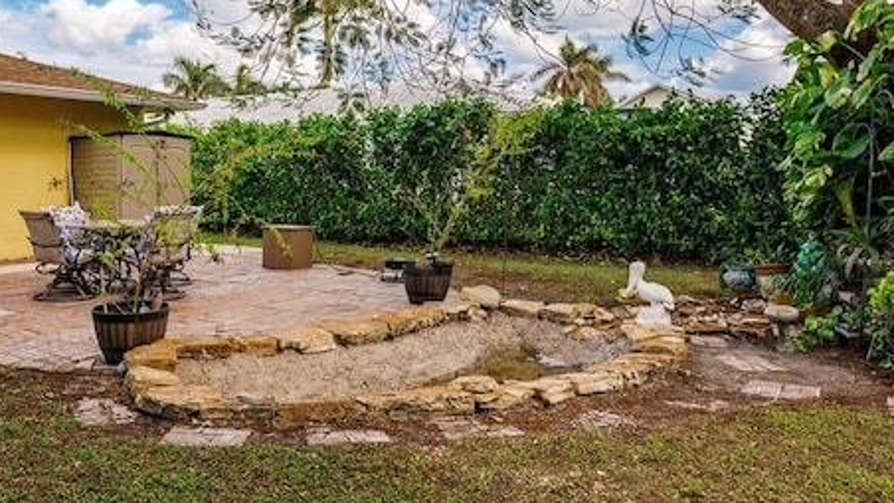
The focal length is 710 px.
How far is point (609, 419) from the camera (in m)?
3.86
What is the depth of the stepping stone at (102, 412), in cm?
389.1
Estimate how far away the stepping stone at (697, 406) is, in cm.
416.8
